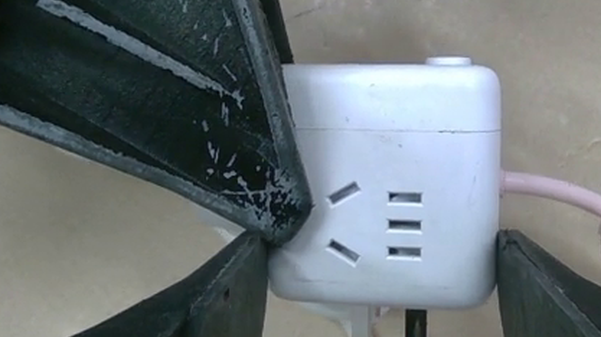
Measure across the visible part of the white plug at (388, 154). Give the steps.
Physical size ≈ 5.5 cm
Edges: (380, 305), (393, 65)
Size in pixels = sqrt((393 - 380)^2 + (305 - 65)^2) = 240 px
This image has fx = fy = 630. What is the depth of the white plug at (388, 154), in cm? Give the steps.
Distance from the camera = focal length * physical size / size in pixels = 630 * 5.5 / 240 = 14.4 cm
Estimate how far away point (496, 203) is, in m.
0.142
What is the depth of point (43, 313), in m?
0.250
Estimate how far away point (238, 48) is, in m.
0.124
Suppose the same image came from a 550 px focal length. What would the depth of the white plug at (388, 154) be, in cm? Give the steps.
Distance from the camera = focal length * physical size / size in pixels = 550 * 5.5 / 240 = 12.6 cm
